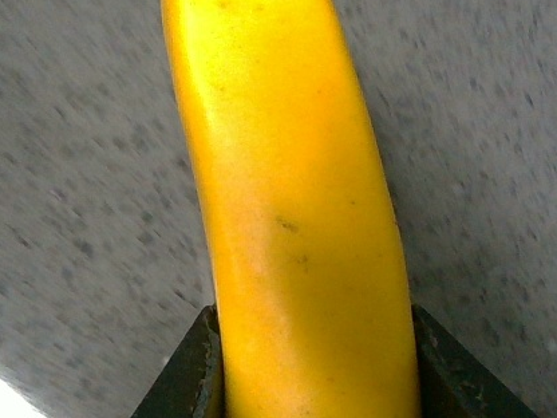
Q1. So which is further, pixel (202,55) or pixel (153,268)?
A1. The more distant is pixel (153,268).

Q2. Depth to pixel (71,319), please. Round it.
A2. About 13 cm from the camera.

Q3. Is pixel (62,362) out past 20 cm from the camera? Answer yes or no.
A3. no

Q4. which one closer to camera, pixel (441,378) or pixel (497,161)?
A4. Pixel (441,378) is the nearer one.

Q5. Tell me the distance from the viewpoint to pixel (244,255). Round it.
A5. I'd estimate 8 cm.

